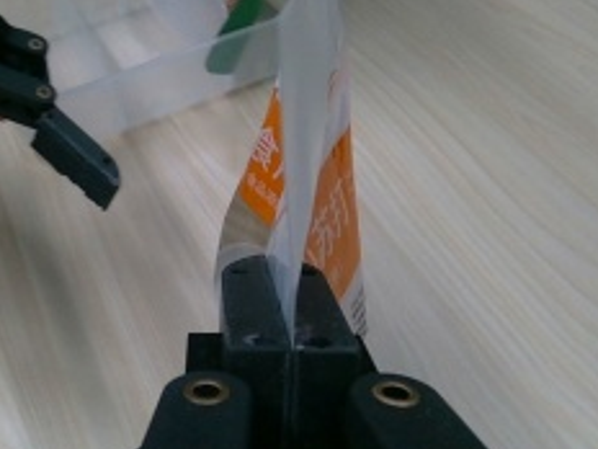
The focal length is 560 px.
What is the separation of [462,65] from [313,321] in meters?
0.369

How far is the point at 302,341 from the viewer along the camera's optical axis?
0.078m

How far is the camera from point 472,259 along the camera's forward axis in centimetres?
31.1

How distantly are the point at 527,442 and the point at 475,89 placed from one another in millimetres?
235

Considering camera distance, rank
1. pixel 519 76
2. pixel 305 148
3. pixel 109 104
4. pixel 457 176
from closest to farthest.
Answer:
pixel 305 148 < pixel 109 104 < pixel 457 176 < pixel 519 76

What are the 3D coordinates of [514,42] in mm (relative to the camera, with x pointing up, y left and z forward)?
(129, -150, 435)

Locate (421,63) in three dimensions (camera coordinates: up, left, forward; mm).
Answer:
(111, -82, 413)

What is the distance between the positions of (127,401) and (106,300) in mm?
56

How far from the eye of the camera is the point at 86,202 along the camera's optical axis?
0.313m

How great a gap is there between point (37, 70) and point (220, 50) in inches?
5.51

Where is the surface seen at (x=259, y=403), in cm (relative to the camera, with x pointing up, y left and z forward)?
(-2.5, 0.6, 7.5)

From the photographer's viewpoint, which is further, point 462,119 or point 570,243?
point 462,119

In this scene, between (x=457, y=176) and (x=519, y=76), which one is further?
(x=519, y=76)

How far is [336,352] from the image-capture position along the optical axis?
0.076 m

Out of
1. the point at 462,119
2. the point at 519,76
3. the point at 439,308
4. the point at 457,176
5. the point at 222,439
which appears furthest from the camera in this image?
the point at 519,76

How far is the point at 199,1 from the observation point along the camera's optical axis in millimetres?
389

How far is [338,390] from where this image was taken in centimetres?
7.6

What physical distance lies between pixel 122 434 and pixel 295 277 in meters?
0.186

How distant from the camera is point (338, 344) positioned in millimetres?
77

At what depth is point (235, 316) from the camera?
3.31 inches

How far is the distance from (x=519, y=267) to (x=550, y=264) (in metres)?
0.016

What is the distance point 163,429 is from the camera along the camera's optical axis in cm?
6.1

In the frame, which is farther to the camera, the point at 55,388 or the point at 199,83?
the point at 199,83
